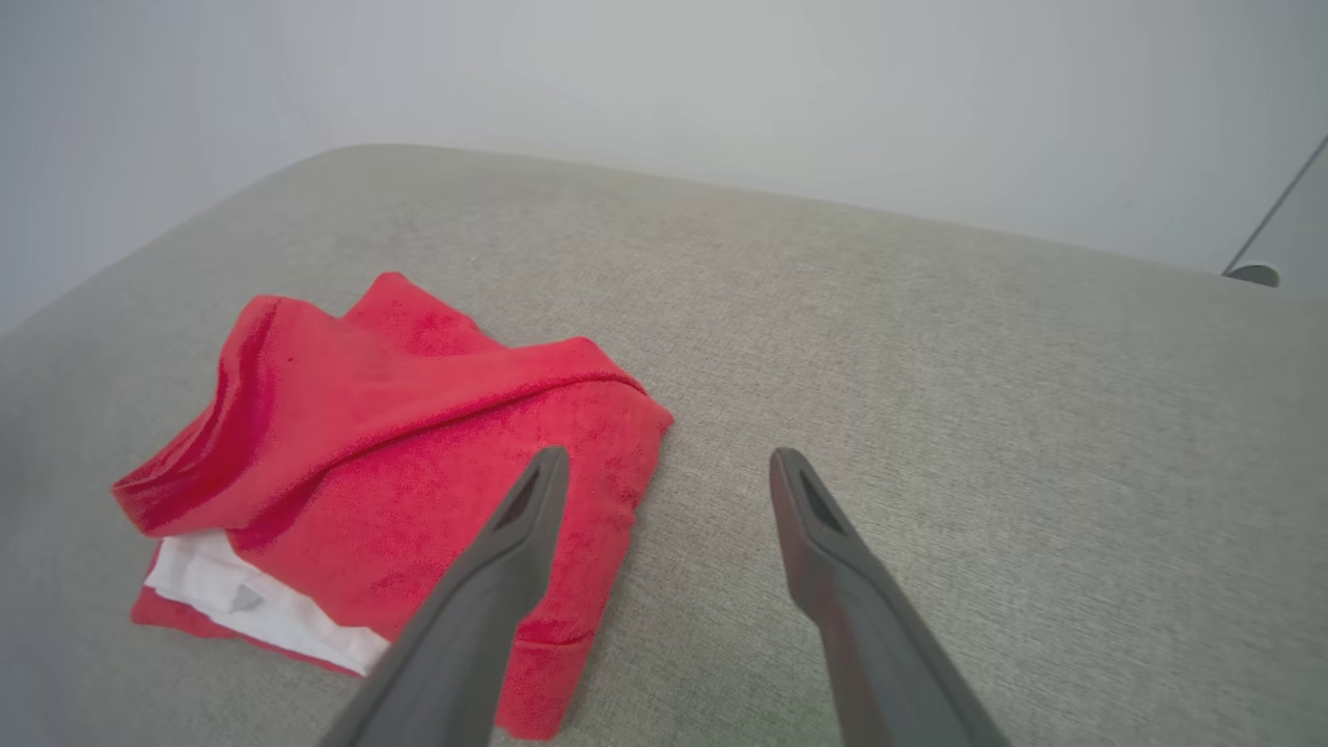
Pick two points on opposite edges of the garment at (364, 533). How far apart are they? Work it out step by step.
Real size ≈ 16.3 cm
Edges: (320, 660), (444, 305)
Size in the image = √((444 − 320)² + (660 − 305)²) = 376 px
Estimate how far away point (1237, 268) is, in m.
0.438
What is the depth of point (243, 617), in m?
0.190
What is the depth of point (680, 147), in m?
0.605
